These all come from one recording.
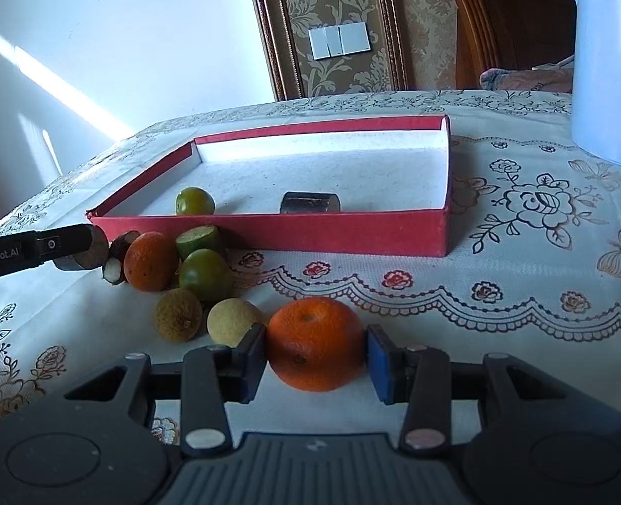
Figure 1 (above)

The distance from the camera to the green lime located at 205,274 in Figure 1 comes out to 22.0 cm.
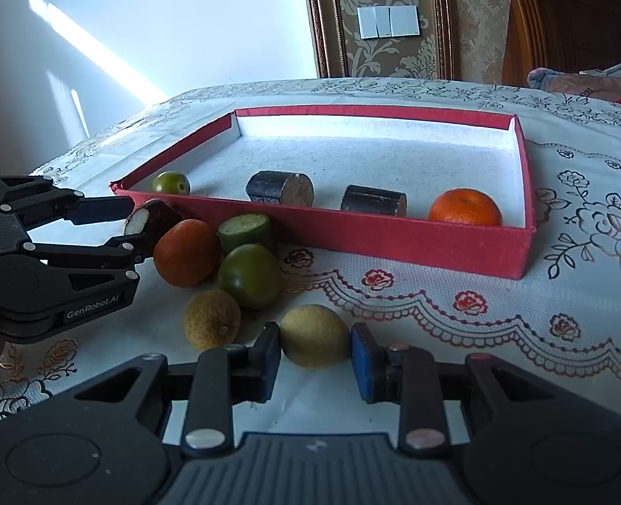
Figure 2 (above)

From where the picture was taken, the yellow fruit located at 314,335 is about 13.6 cm away.
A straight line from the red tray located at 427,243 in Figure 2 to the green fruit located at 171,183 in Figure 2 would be 21.3 cm long.
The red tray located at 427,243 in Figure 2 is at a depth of 19.5 cm.
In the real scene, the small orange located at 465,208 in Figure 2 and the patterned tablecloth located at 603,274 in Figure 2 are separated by 9.9 cm, point to point.
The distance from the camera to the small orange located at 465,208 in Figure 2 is 19.3 cm.
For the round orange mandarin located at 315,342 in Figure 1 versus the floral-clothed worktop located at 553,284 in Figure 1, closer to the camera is the round orange mandarin.
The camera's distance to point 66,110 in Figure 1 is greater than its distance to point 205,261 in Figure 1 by 63.6 cm.
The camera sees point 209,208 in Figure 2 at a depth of 24.6 cm.
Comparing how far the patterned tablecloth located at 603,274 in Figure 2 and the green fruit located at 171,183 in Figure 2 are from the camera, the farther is the green fruit.
